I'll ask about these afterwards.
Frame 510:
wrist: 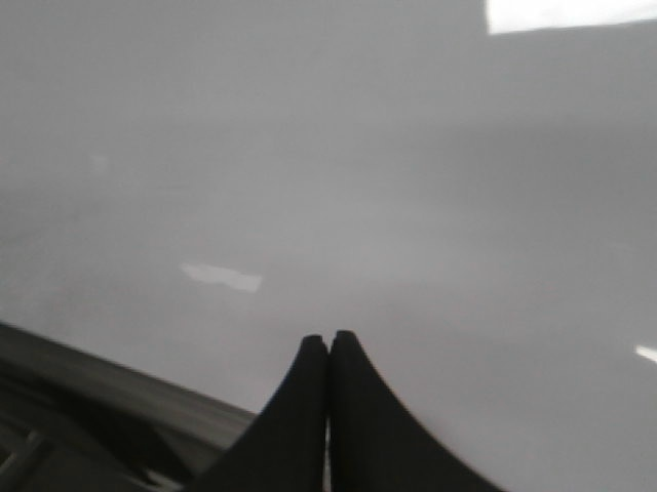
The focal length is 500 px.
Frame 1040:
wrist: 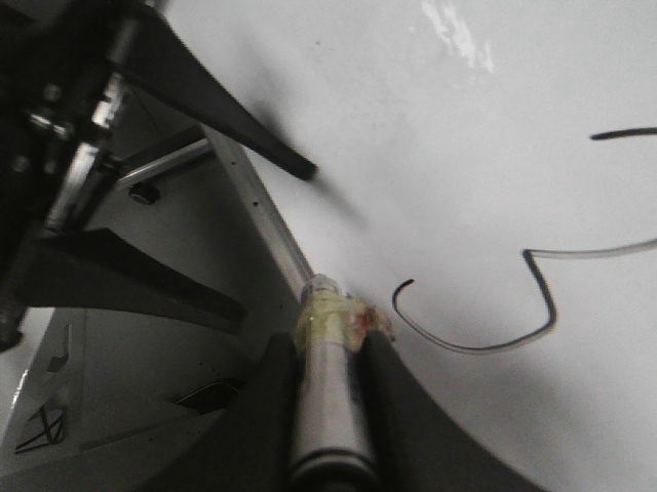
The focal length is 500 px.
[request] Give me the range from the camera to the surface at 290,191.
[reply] 28.9cm
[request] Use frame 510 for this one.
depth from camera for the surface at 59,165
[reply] 26.6cm
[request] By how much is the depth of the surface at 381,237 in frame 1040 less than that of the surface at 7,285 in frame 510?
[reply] 4.2cm
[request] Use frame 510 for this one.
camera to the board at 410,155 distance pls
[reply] 19.1cm
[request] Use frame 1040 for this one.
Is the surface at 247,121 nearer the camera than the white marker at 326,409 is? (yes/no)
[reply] No
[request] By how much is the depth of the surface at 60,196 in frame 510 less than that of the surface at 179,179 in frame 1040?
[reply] 113.3cm
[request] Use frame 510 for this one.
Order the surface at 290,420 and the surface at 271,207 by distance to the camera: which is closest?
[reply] The surface at 290,420
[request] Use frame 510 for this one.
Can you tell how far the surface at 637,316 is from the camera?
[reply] 16.2cm
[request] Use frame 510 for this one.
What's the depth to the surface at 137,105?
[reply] 24.2cm
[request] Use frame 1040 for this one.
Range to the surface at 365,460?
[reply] 7.6cm
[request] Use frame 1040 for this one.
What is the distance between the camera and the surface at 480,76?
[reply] 20.7cm
